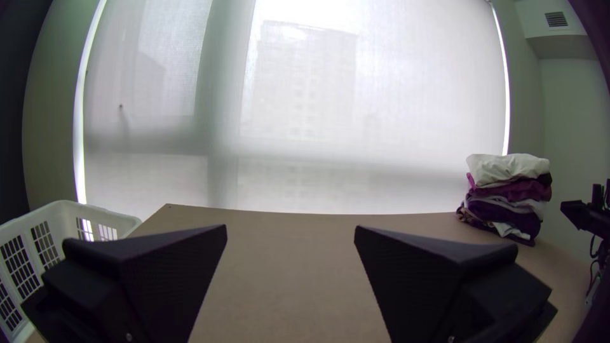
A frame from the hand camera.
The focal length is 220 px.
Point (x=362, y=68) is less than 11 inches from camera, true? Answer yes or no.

no

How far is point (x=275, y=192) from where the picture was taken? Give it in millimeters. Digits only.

624

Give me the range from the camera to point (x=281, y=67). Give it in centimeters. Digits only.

55.6

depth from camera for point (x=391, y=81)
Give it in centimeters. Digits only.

59.6

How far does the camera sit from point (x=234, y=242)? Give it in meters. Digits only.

0.391

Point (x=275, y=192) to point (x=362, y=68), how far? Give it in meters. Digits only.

0.457

